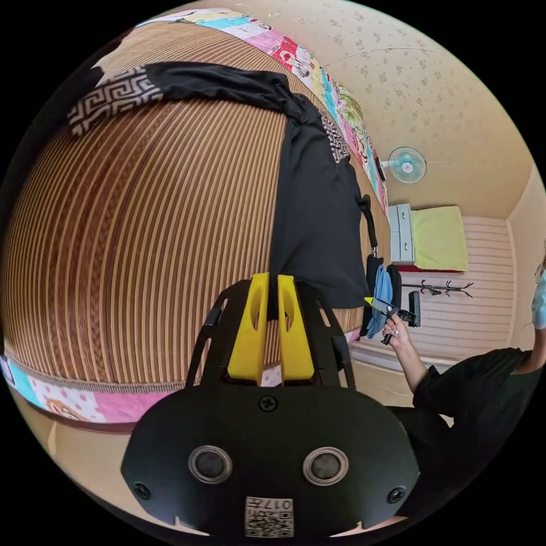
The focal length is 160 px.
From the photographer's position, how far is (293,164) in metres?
0.247

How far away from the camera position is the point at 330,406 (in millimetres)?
44

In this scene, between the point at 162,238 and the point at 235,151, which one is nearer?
the point at 162,238

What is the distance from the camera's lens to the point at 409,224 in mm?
1726

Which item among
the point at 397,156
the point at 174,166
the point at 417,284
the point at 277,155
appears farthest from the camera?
the point at 417,284

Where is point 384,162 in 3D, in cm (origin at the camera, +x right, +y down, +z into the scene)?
(107.0, -115.0, 110.3)

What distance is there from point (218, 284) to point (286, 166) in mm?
221

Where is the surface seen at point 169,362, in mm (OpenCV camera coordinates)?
(-118, 91, 140)

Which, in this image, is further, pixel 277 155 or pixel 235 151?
pixel 277 155

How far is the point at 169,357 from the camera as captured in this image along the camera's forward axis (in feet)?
0.461

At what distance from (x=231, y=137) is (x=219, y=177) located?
0.077 m

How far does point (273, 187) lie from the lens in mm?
233

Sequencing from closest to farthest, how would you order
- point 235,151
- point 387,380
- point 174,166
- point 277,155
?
point 174,166 → point 235,151 → point 277,155 → point 387,380

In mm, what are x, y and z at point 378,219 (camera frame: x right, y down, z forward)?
(672, -394, 883)

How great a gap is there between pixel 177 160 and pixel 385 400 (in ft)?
5.750

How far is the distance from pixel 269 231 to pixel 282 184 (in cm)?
8.5

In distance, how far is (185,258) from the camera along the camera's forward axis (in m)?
0.153

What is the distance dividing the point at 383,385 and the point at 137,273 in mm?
1920

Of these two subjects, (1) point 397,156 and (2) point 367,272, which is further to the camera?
(1) point 397,156

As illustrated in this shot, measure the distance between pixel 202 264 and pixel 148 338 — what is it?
0.100 metres

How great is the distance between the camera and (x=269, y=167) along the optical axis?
22.4 centimetres

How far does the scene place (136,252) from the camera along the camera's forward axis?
0.117m

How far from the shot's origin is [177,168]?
0.134 meters
